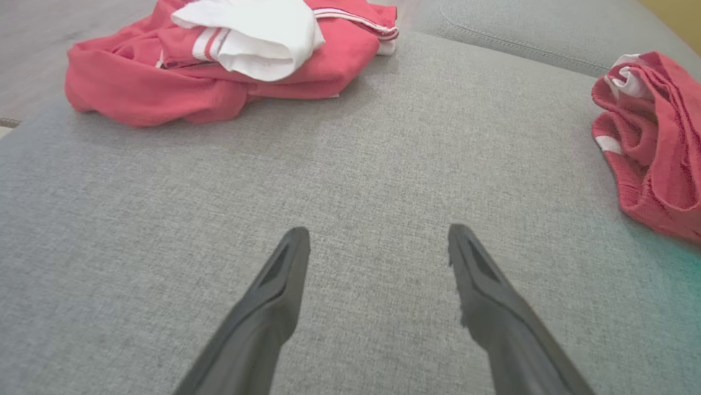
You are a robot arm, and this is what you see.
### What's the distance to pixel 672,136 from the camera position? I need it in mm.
About 178 millimeters

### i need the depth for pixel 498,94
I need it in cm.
About 28.8 centimeters

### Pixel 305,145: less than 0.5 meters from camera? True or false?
True

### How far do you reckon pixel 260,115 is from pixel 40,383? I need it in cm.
About 16.8 centimeters

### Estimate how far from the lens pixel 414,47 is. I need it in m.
About 0.341 meters

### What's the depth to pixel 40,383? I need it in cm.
About 13.0 centimeters

